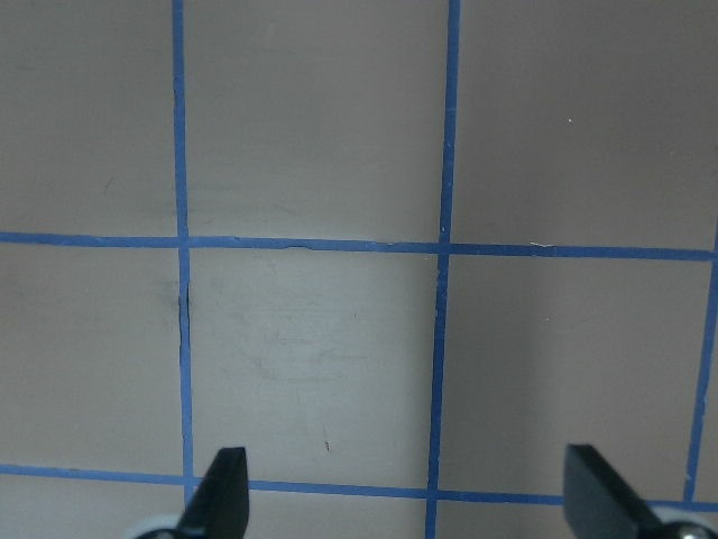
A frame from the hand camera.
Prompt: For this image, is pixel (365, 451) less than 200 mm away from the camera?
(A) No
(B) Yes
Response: (A) No

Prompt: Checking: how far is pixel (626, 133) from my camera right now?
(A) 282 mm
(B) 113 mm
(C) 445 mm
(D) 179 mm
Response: (C) 445 mm

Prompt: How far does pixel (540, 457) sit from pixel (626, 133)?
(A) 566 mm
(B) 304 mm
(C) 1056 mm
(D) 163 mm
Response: (B) 304 mm

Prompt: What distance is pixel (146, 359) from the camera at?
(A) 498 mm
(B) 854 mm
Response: (A) 498 mm

